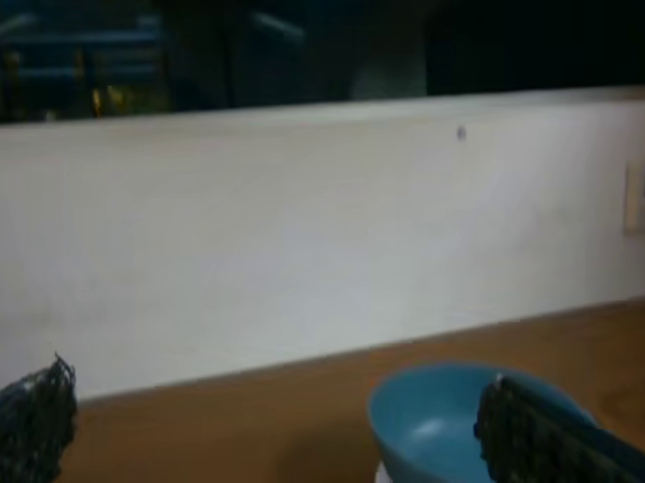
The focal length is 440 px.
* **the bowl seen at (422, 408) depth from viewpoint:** 422 mm.
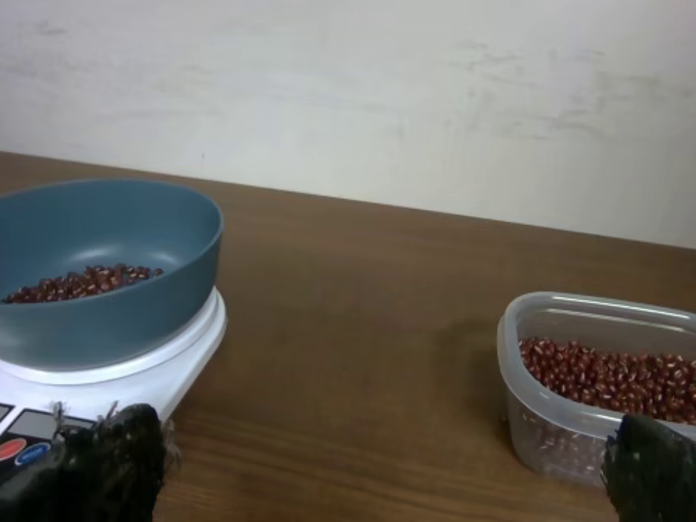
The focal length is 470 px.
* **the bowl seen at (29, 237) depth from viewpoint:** 339 mm.
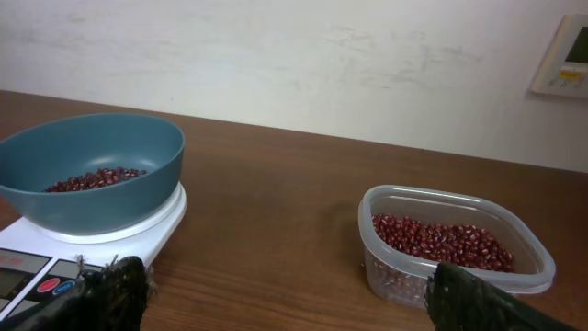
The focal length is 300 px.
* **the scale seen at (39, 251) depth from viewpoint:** 277 mm.
